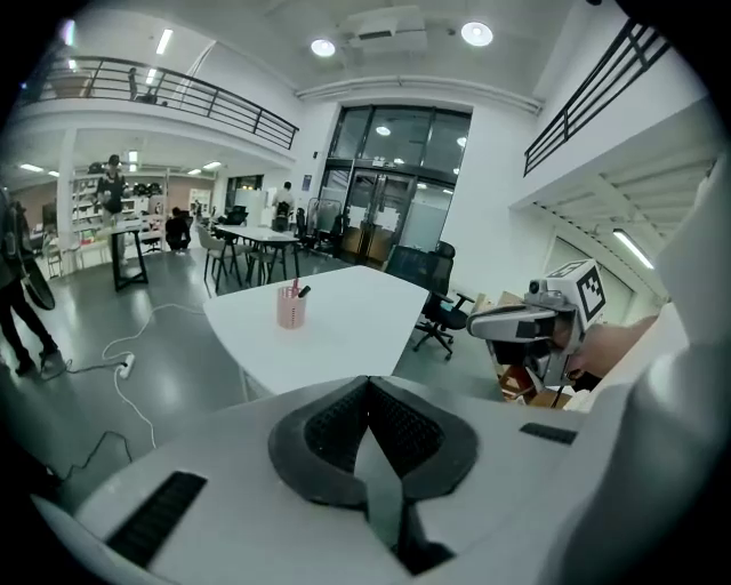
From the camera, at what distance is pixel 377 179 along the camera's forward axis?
3881 millimetres

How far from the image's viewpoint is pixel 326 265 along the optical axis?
12.398 feet

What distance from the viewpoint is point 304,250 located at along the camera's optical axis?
14.499ft

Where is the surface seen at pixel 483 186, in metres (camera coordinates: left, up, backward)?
(-2.379, 2.181, -2.834)

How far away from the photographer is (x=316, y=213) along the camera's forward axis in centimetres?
429.5

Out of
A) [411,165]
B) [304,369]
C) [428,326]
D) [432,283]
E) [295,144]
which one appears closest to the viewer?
[304,369]

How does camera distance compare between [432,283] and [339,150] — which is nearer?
[432,283]

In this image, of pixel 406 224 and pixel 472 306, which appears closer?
pixel 472 306

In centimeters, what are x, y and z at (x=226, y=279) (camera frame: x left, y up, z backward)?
(204.4, 19.3, -209.5)

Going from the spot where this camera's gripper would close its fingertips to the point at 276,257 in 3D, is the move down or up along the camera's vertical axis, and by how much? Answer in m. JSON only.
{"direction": "up", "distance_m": 0.502}

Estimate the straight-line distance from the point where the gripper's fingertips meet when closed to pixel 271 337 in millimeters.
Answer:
409

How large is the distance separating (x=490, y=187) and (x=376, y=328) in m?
4.017

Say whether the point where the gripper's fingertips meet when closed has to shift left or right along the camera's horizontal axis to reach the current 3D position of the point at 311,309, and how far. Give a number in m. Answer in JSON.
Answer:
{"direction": "left", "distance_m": 0.212}

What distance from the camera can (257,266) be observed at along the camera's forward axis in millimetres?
2694

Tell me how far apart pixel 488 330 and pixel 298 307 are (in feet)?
1.477

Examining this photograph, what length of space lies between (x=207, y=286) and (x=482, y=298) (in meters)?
4.737

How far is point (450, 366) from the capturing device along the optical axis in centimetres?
165.3

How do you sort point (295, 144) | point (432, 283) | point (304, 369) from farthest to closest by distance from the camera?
point (295, 144)
point (432, 283)
point (304, 369)

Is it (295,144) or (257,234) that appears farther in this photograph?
(295,144)

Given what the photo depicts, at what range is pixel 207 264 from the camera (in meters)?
1.858

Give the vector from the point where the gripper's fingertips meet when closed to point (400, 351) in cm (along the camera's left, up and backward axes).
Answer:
(-9.1, -12.6, -39.8)

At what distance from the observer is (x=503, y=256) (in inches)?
118.15

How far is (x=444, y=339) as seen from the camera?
210.6 cm

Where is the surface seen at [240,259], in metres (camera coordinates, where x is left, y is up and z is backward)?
(2.419, 0.623, -2.822)

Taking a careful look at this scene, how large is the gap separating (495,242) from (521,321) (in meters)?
3.901

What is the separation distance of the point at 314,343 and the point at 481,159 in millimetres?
4473

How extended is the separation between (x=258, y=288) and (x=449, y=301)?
1589 mm
